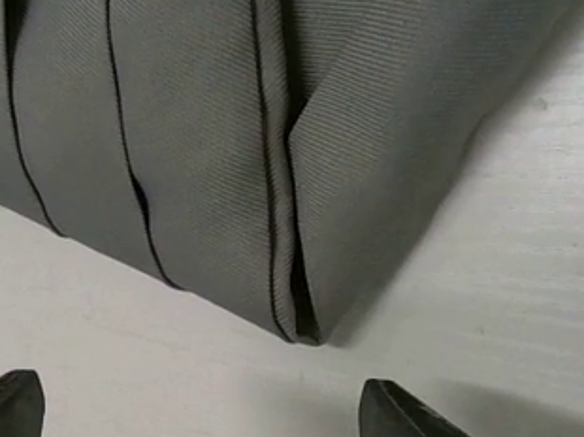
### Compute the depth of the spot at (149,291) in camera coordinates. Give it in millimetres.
234

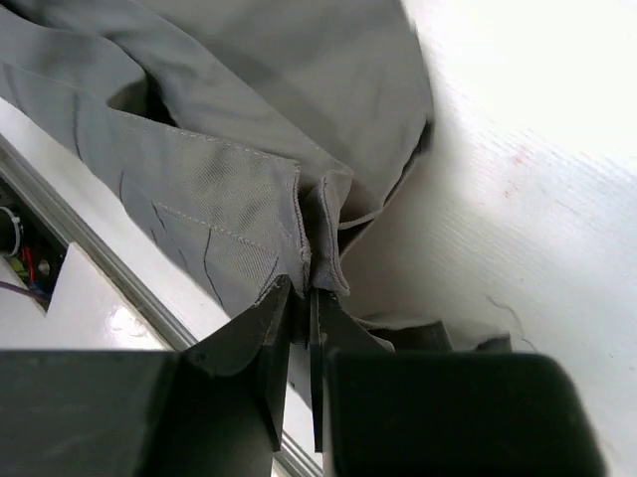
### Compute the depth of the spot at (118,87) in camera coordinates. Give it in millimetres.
268

